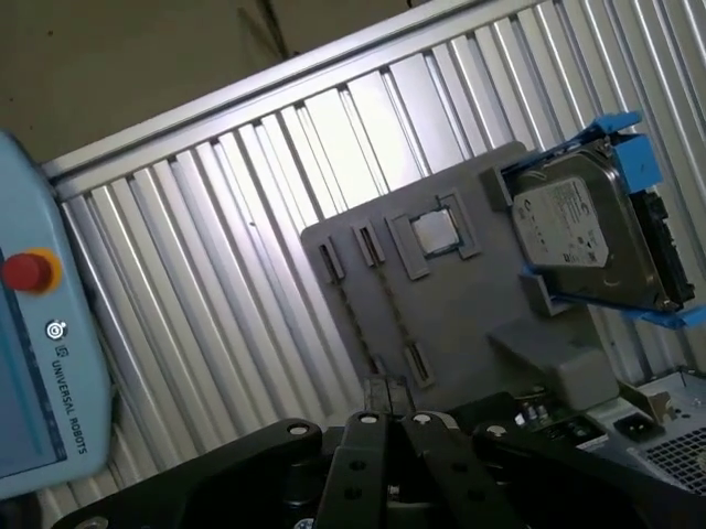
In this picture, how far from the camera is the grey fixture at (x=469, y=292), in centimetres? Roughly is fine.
37

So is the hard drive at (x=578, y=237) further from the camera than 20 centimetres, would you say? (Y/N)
Y

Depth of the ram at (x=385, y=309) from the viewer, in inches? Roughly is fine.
15

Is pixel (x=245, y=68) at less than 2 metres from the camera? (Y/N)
Y

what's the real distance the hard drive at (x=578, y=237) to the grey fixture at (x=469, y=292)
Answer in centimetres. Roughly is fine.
11

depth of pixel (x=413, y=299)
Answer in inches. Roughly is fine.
15

